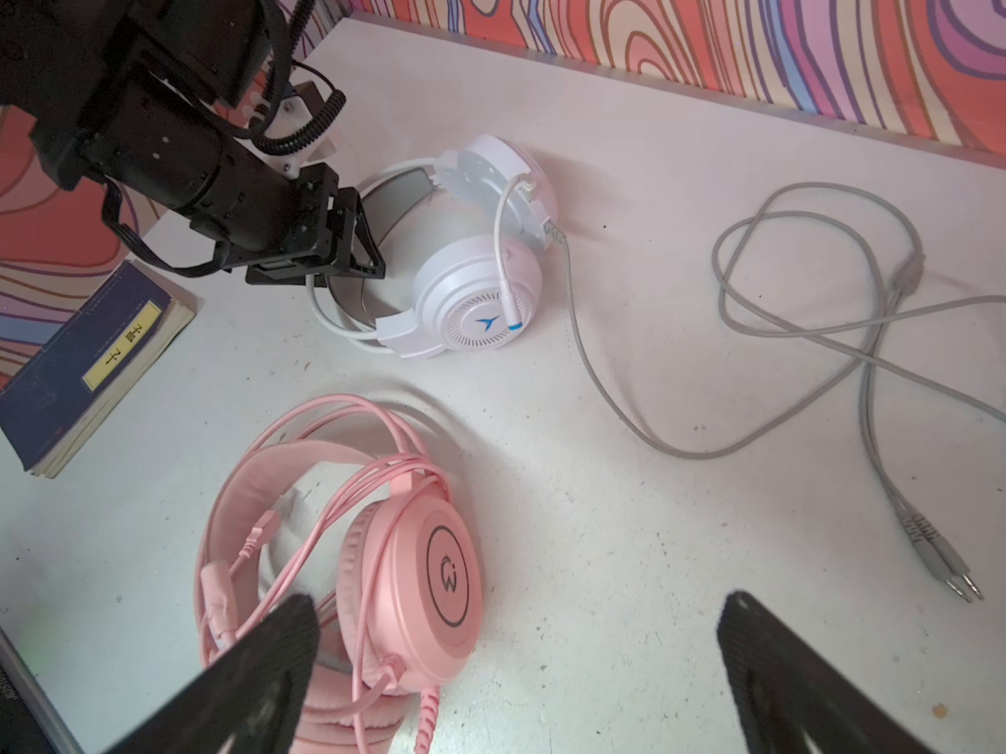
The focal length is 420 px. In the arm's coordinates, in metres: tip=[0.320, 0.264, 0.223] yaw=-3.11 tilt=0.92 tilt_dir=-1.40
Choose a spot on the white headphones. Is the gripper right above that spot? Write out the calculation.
White headphones: pixel (481, 280)
Where the gripper would land: (568, 595)
Gap right in the picture ~ -0.041 m
Gap up in the picture ~ 0.176 m
Picture right, in the arm's axes = (cos(yaw), sin(yaw)) = (cos(-3.11), sin(-3.11)) = (-1.000, -0.032)
Picture up, in the arm's axes = (-sin(yaw), cos(yaw)) = (0.032, -1.000)
Move = gap right * picture right + gap up * picture up = -0.041 * (-1.000, -0.032) + 0.176 * (0.032, -1.000) = (0.047, -0.175) m
Goal = tip + move = (0.320, 0.264) + (0.047, -0.175) = (0.367, 0.089) m
Distance to move = sqrt(0.047**2 + (-0.175)**2) = 0.181 m
Lined up (within 0.02 m)? 0.181 >= 0.02, so no
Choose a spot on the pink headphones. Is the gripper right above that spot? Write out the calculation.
Pink headphones: pixel (421, 573)
Where the gripper would land: (568, 595)
Gap right in the picture ~ -0.071 m
Gap up in the picture ~ 0.011 m
Picture right, in the arm's axes = (cos(yaw), sin(yaw)) = (cos(-3.11), sin(-3.11)) = (-1.000, -0.032)
Picture up, in the arm's axes = (-sin(yaw), cos(yaw)) = (0.032, -1.000)
Move = gap right * picture right + gap up * picture up = -0.071 * (-1.000, -0.032) + 0.011 * (0.032, -1.000) = (0.071, -0.009) m
Goal = tip + move = (0.320, 0.264) + (0.071, -0.009) = (0.391, 0.255) m
Distance to move = sqrt(0.071**2 + (-0.009)**2) = 0.072 m
Lined up (within 0.02 m)? 0.072 >= 0.02, so no
